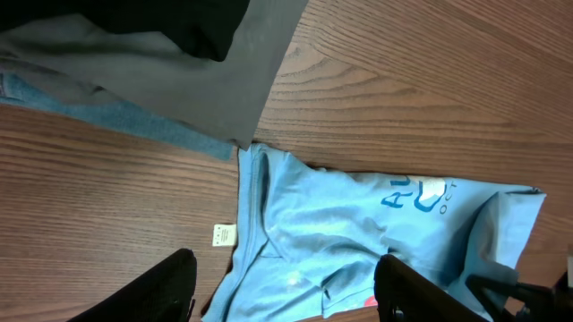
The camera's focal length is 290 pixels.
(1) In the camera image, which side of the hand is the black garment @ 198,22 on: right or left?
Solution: left
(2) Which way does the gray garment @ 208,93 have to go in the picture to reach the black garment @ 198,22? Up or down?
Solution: up
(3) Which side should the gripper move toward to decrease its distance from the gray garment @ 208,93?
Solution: left
